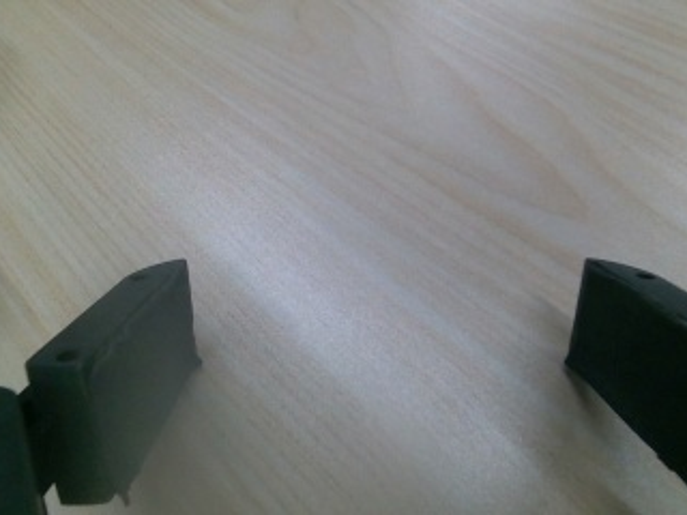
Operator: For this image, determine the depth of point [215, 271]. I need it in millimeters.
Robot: Its depth is about 111mm.
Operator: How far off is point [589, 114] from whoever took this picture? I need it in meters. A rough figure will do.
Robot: Close to 0.13m.
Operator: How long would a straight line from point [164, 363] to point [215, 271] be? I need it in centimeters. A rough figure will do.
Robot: The distance is about 4cm.
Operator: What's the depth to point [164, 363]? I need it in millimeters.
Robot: Somewhere near 76mm.
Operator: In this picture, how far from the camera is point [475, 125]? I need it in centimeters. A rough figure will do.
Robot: Looks like 13cm.
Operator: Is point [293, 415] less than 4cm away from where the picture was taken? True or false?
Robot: False.
